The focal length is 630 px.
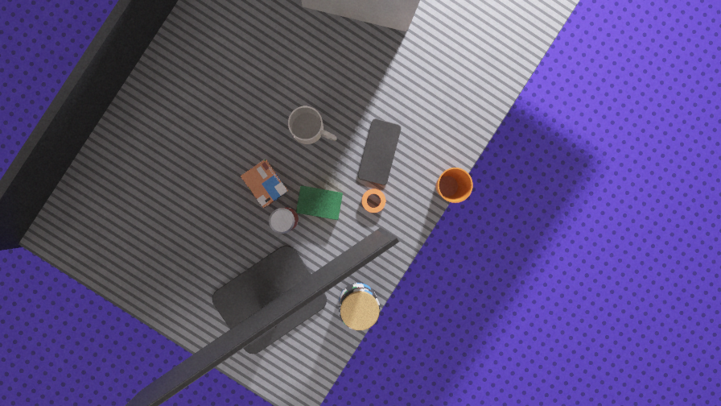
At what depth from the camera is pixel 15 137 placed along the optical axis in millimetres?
2129

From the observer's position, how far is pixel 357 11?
1.378m

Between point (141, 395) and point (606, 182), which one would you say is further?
point (606, 182)

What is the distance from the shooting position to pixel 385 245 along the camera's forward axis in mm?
942

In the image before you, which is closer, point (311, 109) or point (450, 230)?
point (311, 109)

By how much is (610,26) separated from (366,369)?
146.1cm

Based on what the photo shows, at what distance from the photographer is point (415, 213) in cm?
144.5

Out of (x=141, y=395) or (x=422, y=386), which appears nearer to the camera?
(x=141, y=395)

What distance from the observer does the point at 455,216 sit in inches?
86.01

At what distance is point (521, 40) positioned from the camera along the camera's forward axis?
4.768ft

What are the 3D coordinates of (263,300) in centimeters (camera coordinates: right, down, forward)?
(-21.8, 21.8, 142.3)

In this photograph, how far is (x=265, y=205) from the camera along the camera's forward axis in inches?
55.28

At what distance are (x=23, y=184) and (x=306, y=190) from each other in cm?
57.3

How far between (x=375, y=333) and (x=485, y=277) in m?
0.427

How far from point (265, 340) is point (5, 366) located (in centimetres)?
123.5

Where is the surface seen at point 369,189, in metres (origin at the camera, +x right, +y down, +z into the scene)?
(0.021, -0.030, 1.422)

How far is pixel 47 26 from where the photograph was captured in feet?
6.996
